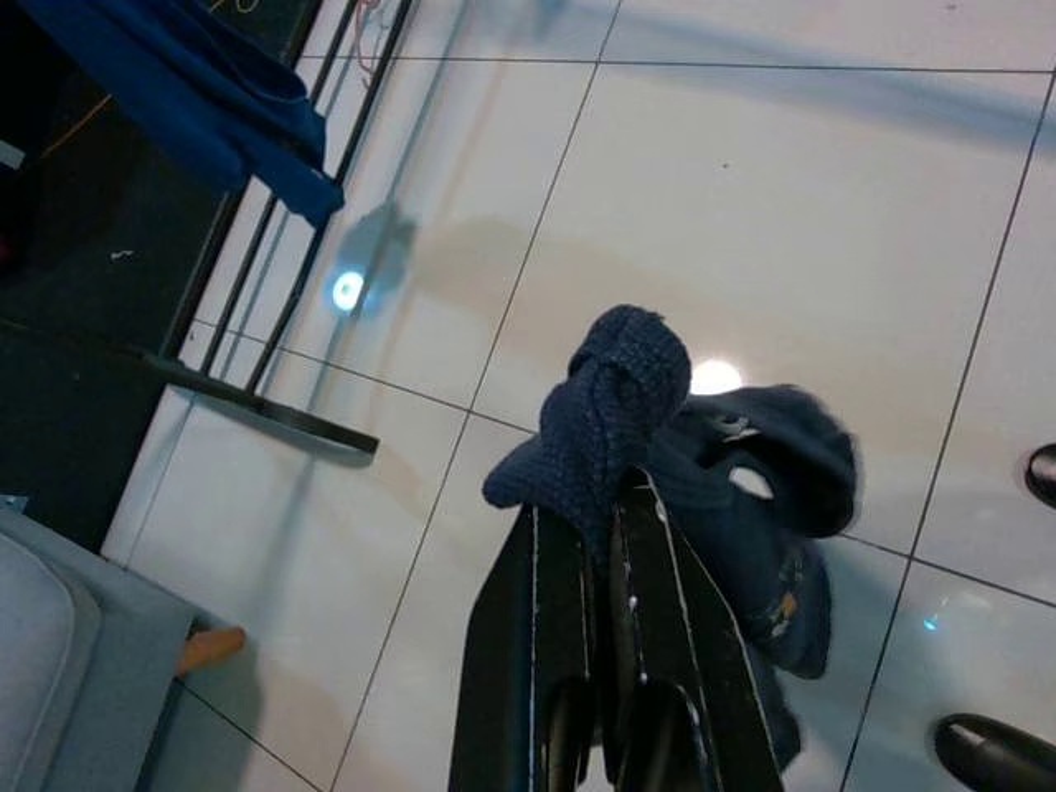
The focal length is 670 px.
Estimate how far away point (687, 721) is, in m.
0.066
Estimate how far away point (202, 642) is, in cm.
96.0
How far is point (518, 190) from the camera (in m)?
1.019
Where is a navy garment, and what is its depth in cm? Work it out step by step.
Pixel: (218, 103)
Edges: (154, 138), (232, 32)
Size in pixels = sqrt((232 - 154)^2 + (138 - 32)^2) = 132 px
Physical size ≈ 15.7 cm
Depth = focal length * physical size / size in pixels = 670 * 15.7 / 132 = 79.7 cm
